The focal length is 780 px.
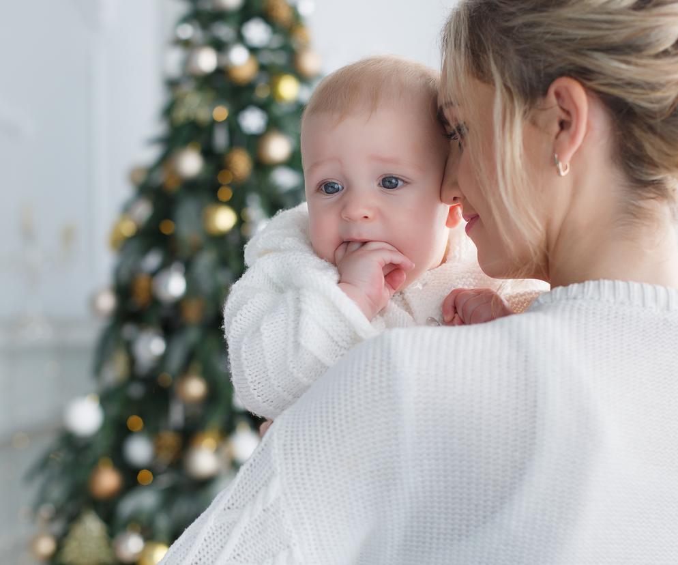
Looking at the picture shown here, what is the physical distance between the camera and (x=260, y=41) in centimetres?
252

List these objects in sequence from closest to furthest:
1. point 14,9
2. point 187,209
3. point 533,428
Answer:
point 533,428, point 187,209, point 14,9

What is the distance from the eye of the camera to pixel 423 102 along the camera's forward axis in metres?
1.13

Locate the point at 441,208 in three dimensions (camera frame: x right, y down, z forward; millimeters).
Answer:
(153, -111, 1169)

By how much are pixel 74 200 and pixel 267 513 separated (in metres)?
3.13

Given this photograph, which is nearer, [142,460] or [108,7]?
[142,460]

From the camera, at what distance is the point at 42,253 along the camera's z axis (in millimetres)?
3494

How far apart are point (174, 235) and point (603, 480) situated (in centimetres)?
186

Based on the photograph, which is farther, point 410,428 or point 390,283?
point 390,283

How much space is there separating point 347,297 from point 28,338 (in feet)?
8.75

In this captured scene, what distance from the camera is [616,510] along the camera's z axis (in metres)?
0.77

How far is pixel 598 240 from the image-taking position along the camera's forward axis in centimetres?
93

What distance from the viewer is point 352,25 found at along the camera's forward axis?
3.67 meters

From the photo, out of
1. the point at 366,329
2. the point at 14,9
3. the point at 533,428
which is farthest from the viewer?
the point at 14,9

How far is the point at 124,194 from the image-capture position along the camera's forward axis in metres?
3.83

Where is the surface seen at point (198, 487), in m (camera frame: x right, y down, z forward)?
(-0.43, 0.63, 2.41)

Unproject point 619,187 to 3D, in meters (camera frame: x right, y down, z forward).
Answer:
(0.33, -0.11, 0.92)

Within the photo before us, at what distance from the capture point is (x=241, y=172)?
2.43 metres

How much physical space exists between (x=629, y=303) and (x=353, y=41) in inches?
121

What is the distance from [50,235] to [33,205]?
0.18m

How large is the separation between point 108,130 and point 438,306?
2999mm

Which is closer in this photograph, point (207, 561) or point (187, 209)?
point (207, 561)

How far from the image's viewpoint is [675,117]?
2.95ft
